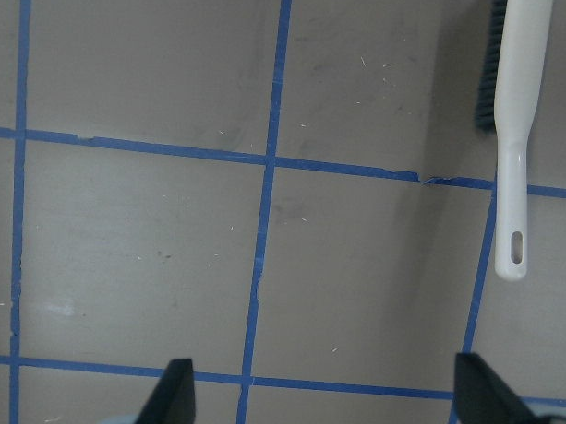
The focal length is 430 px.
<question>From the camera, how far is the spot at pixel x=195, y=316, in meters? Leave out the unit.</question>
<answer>0.45</answer>
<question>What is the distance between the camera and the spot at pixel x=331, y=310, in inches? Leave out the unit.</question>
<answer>18</answer>
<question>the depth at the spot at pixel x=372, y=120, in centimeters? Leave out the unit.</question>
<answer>43</answer>
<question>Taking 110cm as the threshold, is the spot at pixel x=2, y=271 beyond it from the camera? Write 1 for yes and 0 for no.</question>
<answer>0</answer>
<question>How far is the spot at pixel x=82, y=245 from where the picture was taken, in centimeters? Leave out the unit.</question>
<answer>44</answer>
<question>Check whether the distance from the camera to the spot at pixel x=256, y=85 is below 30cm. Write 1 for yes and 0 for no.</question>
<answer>0</answer>
